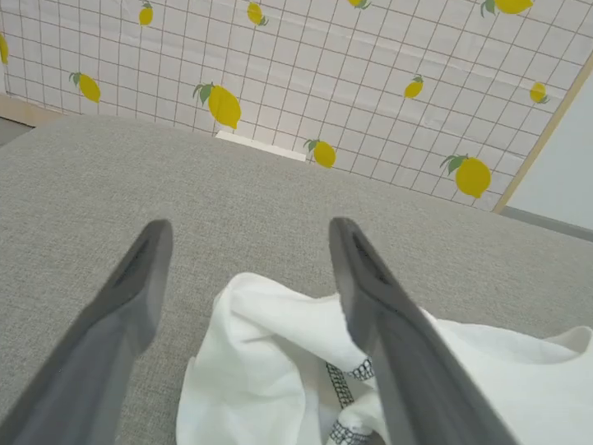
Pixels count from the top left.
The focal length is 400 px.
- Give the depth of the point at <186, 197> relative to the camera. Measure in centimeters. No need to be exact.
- 31 centimeters
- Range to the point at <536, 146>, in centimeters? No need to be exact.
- 90 centimeters
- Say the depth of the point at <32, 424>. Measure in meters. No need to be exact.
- 0.05 meters
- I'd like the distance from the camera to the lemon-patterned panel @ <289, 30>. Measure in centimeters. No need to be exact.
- 79 centimeters
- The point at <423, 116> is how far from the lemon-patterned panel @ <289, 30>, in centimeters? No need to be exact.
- 33 centimeters
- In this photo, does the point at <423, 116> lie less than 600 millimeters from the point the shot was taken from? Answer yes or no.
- no
